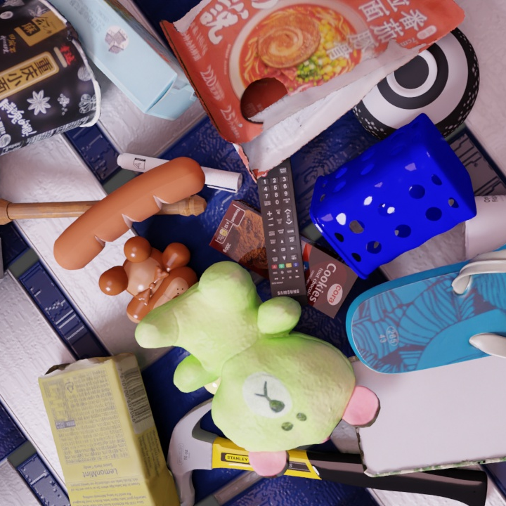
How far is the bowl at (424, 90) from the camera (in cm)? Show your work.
Endpoints: (363, 127), (474, 49)
Actual size ≈ 12.1 cm
Size in pixels = √((474 − 363)² + (127 − 49)²) = 136 px
Focal length ≈ 640 px
Depth = focal length × actual size ÷ size in pixels = 640 × 12.1 ÷ 136 = 56.9 cm
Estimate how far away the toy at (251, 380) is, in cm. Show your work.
Endpoints: (188, 289), (324, 442)
Actual size ≈ 18.9 cm
Size in pixels = √((324 − 188)² + (442 − 289)²) = 205 px
Depth = focal length × actual size ÷ size in pixels = 640 × 18.9 ÷ 205 = 59.0 cm
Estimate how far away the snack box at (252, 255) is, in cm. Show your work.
Endpoints: (221, 220), (345, 297)
Actual size ≈ 14.4 cm
Size in pixels = √((345 − 221)² + (297 − 220)²) = 146 px
Depth = focal length × actual size ÷ size in pixels = 640 × 14.4 ÷ 146 = 63.1 cm
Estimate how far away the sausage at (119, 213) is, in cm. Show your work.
Endpoints: (54, 258), (199, 164)
Actual size ≈ 16.5 cm
Size in pixels = √((199 − 54)² + (258 − 164)²) = 173 px
Depth = focal length × actual size ÷ size in pixels = 640 × 16.5 ÷ 173 = 61.0 cm
